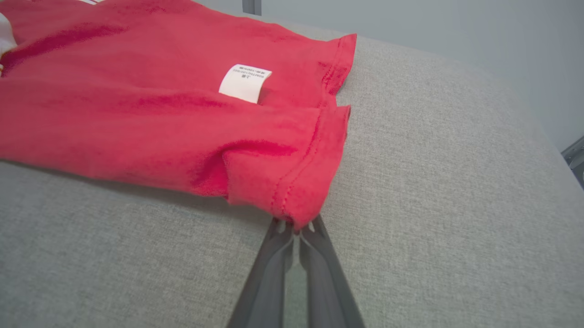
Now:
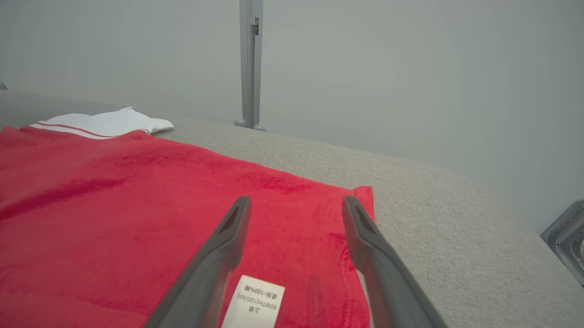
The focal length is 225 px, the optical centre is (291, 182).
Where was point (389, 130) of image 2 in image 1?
[408, 28]
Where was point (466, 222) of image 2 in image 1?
[465, 101]
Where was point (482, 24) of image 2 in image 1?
out of view
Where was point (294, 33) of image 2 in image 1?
out of view
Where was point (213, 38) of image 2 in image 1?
out of view
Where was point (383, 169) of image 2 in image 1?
[387, 51]
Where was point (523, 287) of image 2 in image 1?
[507, 157]
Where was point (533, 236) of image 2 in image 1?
[535, 123]
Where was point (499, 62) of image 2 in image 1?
out of view
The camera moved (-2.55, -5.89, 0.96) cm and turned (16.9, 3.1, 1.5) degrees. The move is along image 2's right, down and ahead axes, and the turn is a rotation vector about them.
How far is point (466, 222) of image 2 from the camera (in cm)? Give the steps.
Same point in image 1: (465, 101)
Lens distortion: small
Without the rotation = (465, 101) rotated by (-16.9, -3.1, -1.5) degrees = (436, 168)
Disparity in y = 168 − 222 = -54 px
Pixels from centre = 168 − 182 = -14 px
Depth = (focal length × move down − pixels from centre × move ahead) ÷ disparity = (225 × (-5.89) − (-14) × 0.96) ÷ (-54) = (-1325.25 − (-13.44)) ÷ (-54) = -1311.81 ÷ (-54) = 24.3 cm
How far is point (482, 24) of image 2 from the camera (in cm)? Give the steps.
Same point in image 1: out of view, so can't triangulate
Depth by eye ≈ 42.4 cm
